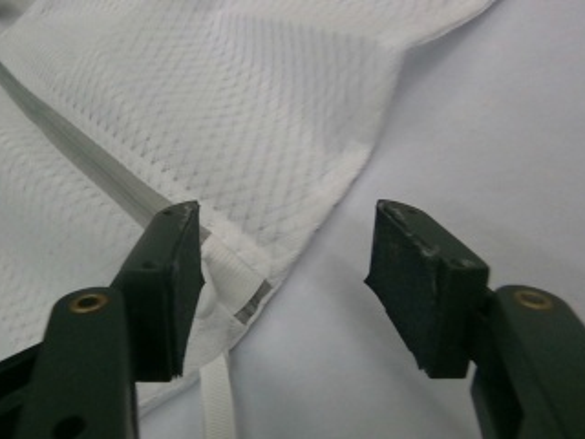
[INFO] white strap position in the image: (216, 403)
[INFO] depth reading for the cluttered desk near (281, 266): not in view
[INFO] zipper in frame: yes
